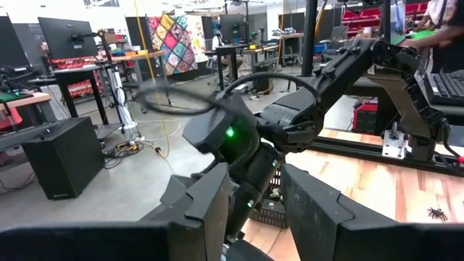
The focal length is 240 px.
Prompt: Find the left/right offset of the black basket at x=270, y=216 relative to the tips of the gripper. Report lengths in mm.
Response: Right 58 millimetres

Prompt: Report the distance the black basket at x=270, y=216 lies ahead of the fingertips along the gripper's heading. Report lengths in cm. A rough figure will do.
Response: 27 centimetres

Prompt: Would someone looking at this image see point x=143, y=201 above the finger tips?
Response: No

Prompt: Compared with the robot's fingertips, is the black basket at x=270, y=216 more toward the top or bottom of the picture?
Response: Bottom

